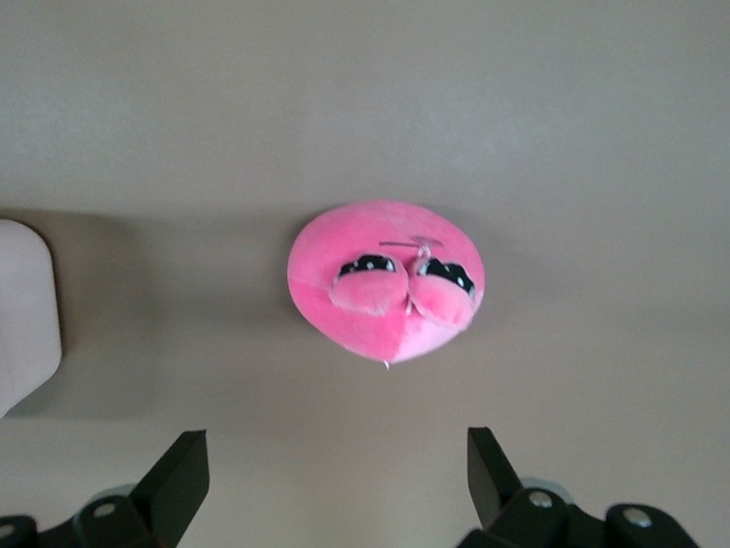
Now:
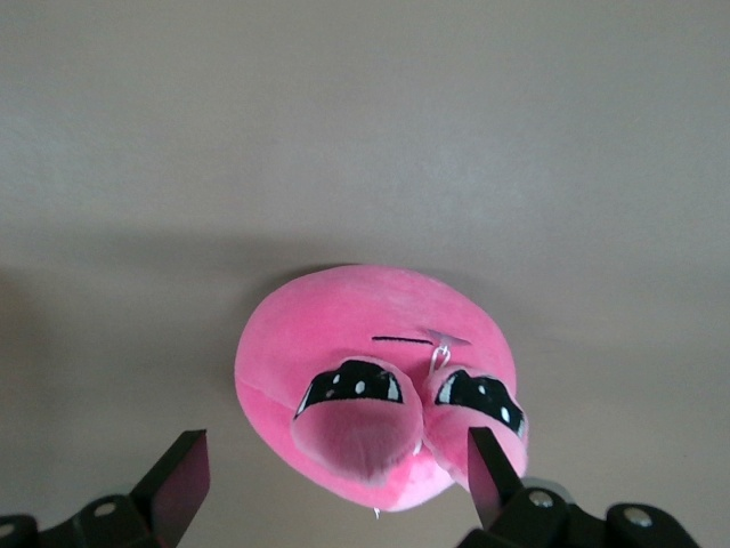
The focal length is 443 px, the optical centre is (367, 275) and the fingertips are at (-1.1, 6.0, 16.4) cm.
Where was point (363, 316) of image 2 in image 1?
[372, 230]
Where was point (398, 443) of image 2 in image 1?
[392, 291]
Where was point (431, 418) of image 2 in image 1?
[413, 282]
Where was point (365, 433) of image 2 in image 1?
[373, 287]
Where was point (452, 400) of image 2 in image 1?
[427, 273]
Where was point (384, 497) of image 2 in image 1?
[390, 347]
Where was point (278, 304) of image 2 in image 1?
[315, 227]
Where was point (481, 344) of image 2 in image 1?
[455, 249]
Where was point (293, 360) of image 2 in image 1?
[328, 260]
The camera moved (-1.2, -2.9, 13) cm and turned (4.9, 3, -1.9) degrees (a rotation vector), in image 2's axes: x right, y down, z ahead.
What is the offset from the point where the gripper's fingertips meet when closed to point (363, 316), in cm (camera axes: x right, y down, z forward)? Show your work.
In image 1: (372, 230)
Lens distortion: small
With the camera's turn undone = (372, 230) rotated by (-4.9, -3, 1.9) degrees = (350, 268)
Disparity in y = 268 - 316 = -48 px
Pixels from centre = 268 - 275 = -7 px
Depth = (focal length × move down - pixels from centre × move ahead) / disparity = (443 × (-2.9) - (-7) × 13) / (-48) = (-1284.7 - (-91)) / (-48) = -1193.7 / (-48) = 24.9 cm
Right of the camera = (x - centre x) × depth / focal length = (363 - 367) × 24.9 / 443 = -0.2 cm
Down from the camera = (y - centre y) × depth / focal length = (316 - 275) × 24.9 / 443 = 2.3 cm
Offset = (right, down, depth) - fingertips = (-0.2, 2.3, 24.9) - (-1.1, 6.0, 16.4) = (0.9, -3.7, 8.5) cm
Is that point where the fingertips would close? no
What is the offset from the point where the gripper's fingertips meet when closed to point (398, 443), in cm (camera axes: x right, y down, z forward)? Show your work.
In image 1: (392, 291)
Lens distortion: small
With the camera's turn undone = (392, 291) rotated by (-4.9, -3, 1.9) degrees = (368, 330)
Disparity in y = 330 - 443 = -113 px
Pixels from centre = 330 - 275 = 55 px
Depth = (focal length × move down - pixels from centre × move ahead) / disparity = (443 × (-2.9) - 55 × 13) / (-113) = (-1284.7 - 715) / (-113) = -1999.7 / (-113) = 17.7 cm
Right of the camera = (x - centre x) × depth / focal length = (398 - 367) × 17.7 / 443 = 1.2 cm
Down from the camera = (y - centre y) × depth / focal length = (443 - 275) × 17.7 / 443 = 6.7 cm
Offset = (right, down, depth) - fingertips = (1.2, 6.7, 17.7) - (-1.1, 6.0, 16.4) = (2.3, 0.7, 1.3) cm
Is that point where the fingertips would close? maybe
